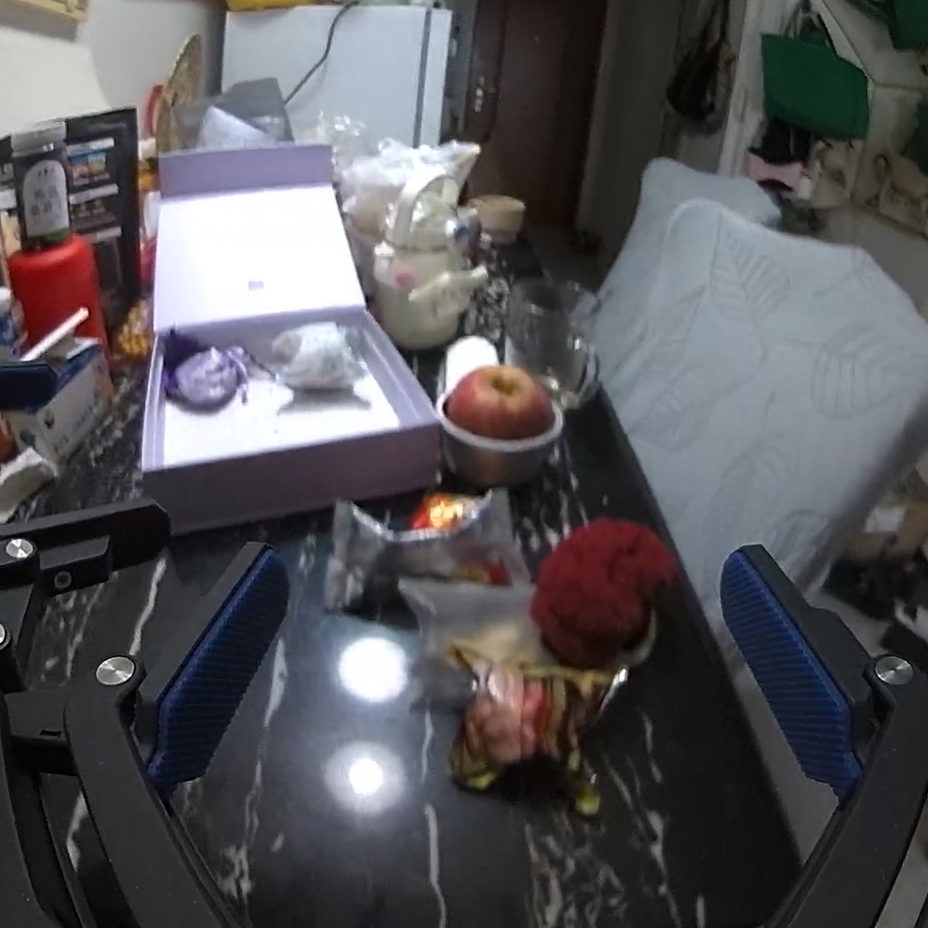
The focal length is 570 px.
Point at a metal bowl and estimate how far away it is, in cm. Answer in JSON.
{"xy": [482, 461], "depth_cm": 41.6}
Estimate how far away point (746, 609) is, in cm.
10.4
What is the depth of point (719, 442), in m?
0.536
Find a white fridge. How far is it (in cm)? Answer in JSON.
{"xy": [384, 70], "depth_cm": 107.7}
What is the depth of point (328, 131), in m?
0.882
